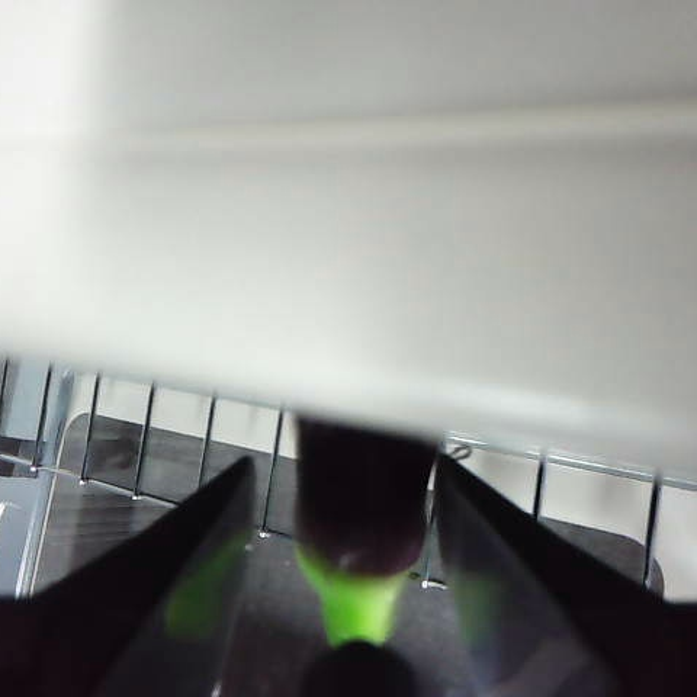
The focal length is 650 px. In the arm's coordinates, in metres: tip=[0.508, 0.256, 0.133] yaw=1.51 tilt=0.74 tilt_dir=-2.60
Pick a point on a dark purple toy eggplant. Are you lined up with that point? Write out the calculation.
Dark purple toy eggplant: pixel (360, 501)
Where the gripper would land if it went straight down: (366, 473)
Offset right in the image ≈ -0.002 m
Offset up in the image ≈ -0.006 m
Image right, in the arm's axes = (cos(yaw), sin(yaw)) = (cos(1.51), sin(1.51)) = (0.061, 0.998)
Image up, in the arm's axes = (-sin(yaw), cos(yaw)) = (-0.998, 0.061)
Move = offset right × image right + offset up × image up = -0.002 × (0.061, 0.998) + (-0.006) × (-0.998, 0.061) = (0.006, -0.002) m
Target = tip + move = (0.508, 0.256) + (0.006, -0.002) = (0.514, 0.254) m
Distance to move = √(0.006² + (-0.002)²) = 0.006 m
Lined up (within 0.02 m)? 0.006 < 0.02, so yes
